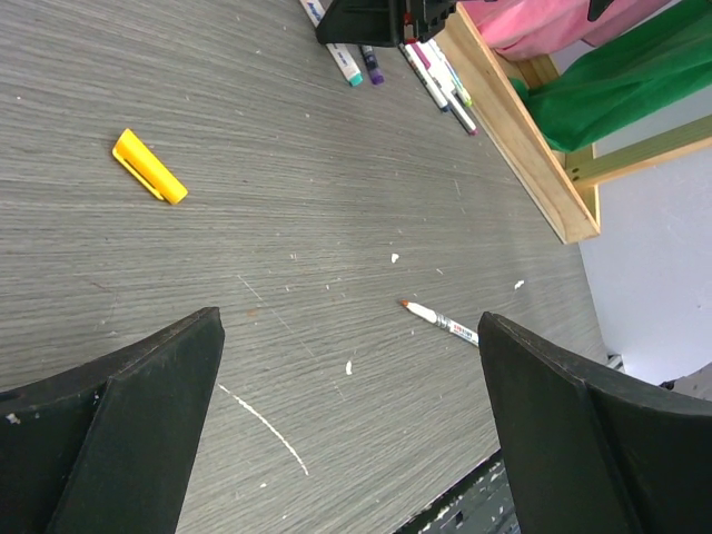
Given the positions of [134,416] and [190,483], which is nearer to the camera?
[134,416]

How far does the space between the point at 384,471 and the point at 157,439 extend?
234 mm

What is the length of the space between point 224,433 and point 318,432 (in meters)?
0.064

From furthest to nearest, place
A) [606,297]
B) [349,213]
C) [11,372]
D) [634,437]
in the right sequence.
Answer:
[606,297] > [349,213] > [11,372] > [634,437]

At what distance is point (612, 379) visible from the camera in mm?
86

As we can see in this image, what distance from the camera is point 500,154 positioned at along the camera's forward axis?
0.578m

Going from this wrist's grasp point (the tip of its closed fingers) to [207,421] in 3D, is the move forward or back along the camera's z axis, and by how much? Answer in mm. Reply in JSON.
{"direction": "forward", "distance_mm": 71}

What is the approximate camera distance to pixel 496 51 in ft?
2.090

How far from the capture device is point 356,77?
0.374 metres

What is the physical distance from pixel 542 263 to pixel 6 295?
23.02 inches

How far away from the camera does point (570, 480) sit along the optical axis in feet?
0.282

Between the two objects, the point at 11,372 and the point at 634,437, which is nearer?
the point at 634,437

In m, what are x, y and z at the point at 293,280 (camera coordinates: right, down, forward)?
(-0.041, 0.008, 0.281)

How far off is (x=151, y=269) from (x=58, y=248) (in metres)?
0.041

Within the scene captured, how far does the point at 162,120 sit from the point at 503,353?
217mm

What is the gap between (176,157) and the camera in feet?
0.792

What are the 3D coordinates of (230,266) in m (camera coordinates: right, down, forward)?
(-0.072, -0.001, 0.251)

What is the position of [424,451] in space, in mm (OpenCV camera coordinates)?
(53, 141, 336)

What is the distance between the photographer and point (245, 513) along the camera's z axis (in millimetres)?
224

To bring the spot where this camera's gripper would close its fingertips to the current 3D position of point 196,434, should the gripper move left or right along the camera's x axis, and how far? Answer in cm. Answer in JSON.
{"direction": "left", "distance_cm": 4.4}

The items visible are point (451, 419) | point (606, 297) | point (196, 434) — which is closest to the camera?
point (196, 434)

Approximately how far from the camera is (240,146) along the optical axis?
0.275m

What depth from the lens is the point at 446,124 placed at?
1.595 feet

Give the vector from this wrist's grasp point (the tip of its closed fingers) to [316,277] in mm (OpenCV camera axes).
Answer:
(-25, -11, 147)

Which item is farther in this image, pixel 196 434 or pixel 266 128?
pixel 266 128

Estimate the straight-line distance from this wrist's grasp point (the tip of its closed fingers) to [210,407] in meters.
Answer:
0.118

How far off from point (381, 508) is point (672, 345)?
668mm
